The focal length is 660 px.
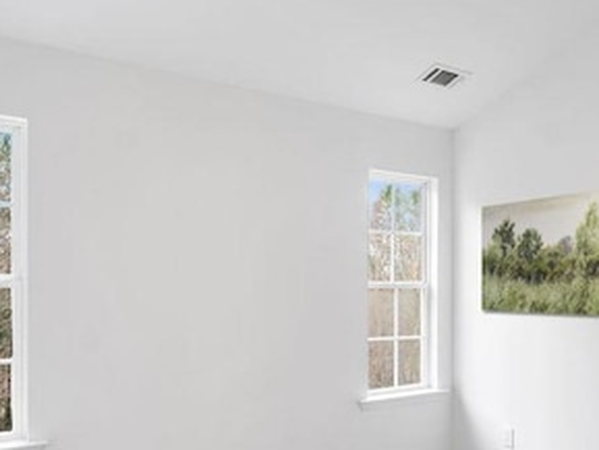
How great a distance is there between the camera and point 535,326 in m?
3.83

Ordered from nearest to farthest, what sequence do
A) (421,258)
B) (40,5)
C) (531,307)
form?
(40,5), (531,307), (421,258)

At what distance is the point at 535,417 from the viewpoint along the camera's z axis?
377cm

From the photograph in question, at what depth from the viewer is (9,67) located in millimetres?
3396

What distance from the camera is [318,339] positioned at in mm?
4015

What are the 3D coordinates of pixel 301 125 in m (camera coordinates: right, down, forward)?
(0.04, -0.58, 4.09)

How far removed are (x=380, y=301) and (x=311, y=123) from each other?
1.24 m

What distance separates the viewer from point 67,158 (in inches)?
136

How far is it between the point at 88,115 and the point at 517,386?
287cm

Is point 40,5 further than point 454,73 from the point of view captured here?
No

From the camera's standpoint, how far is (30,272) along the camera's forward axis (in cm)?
333

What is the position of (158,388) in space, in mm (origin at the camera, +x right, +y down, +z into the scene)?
(-721, 872, 3553)

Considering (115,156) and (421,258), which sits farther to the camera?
(421,258)

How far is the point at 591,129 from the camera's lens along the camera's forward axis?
3558mm

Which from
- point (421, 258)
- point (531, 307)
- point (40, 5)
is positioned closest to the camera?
point (40, 5)

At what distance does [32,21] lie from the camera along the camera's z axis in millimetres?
3300

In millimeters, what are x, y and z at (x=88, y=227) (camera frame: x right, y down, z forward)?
(-1008, 29, 3472)

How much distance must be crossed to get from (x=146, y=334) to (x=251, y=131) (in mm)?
1279

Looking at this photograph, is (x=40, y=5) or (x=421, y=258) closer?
(x=40, y=5)

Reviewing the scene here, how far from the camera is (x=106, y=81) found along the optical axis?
141 inches

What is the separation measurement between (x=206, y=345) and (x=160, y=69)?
1.47 m

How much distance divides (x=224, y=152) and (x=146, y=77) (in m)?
0.54

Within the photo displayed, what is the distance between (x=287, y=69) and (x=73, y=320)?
1728 mm
